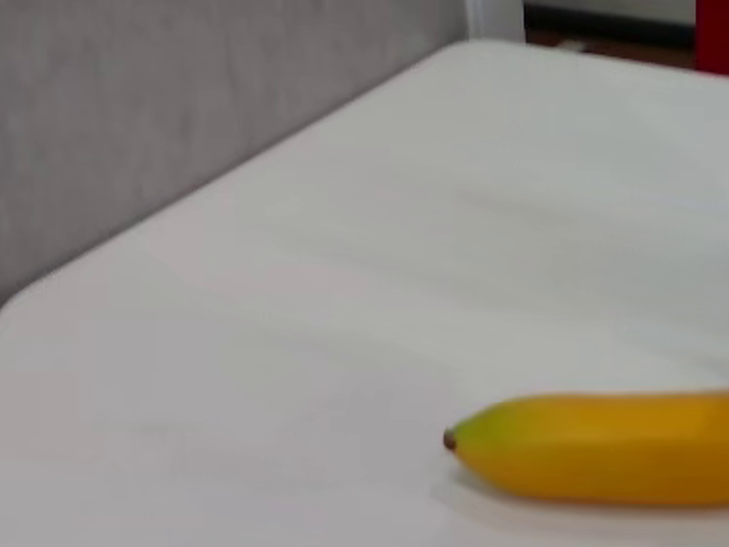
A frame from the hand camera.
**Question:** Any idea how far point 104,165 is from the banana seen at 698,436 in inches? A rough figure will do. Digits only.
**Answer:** 14

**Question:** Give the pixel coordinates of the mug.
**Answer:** no mug in this image

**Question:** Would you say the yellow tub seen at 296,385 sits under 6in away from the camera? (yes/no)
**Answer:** not in this picture

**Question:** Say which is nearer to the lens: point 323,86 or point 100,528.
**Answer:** point 100,528

